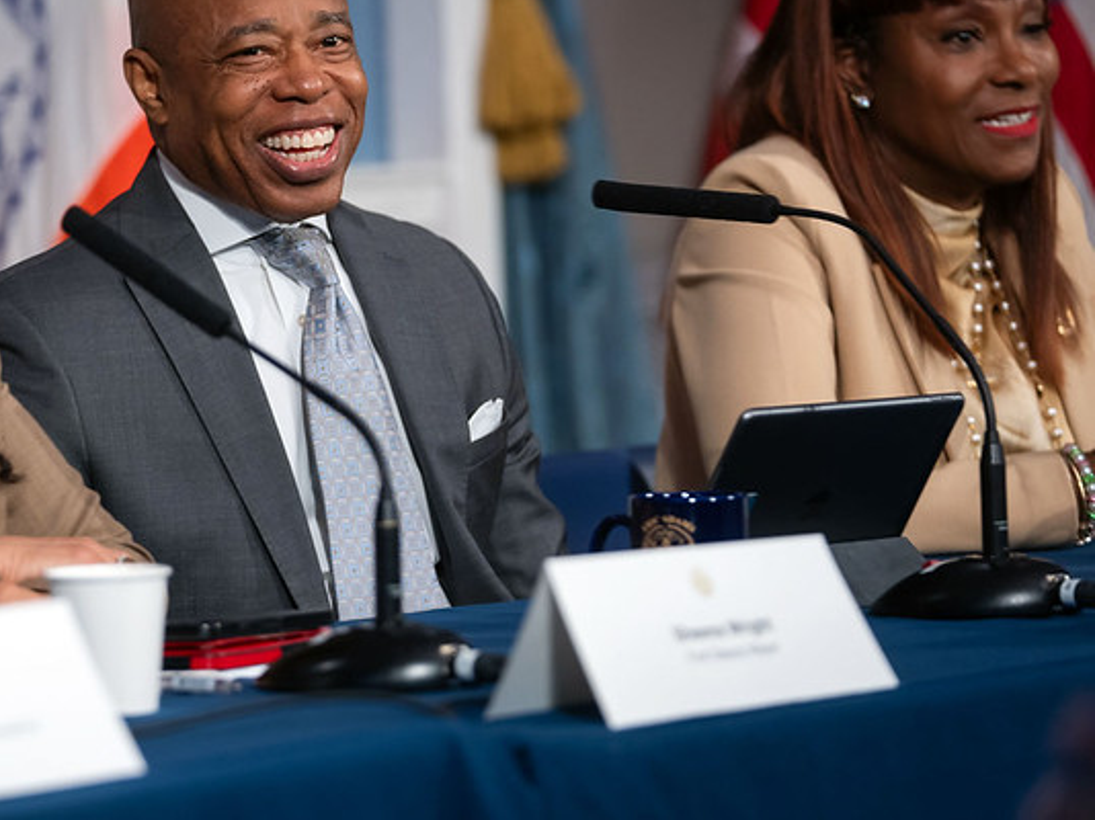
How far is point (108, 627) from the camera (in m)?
5.009
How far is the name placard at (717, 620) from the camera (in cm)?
497.4
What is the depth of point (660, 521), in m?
5.355
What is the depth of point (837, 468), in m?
5.451
